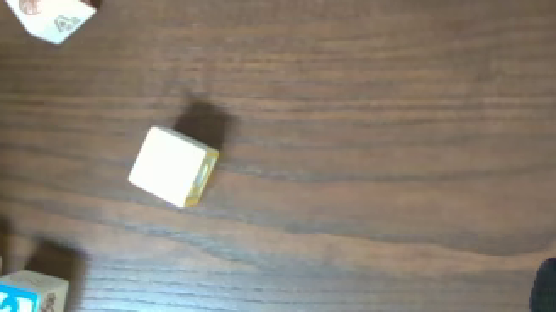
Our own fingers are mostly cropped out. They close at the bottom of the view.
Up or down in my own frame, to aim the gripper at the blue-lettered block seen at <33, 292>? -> down
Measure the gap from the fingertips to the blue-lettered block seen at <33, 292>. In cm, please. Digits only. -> 21.5
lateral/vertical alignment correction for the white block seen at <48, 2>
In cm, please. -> left 10.9, up 0.0
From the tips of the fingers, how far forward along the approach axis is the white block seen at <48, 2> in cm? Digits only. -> 20.8
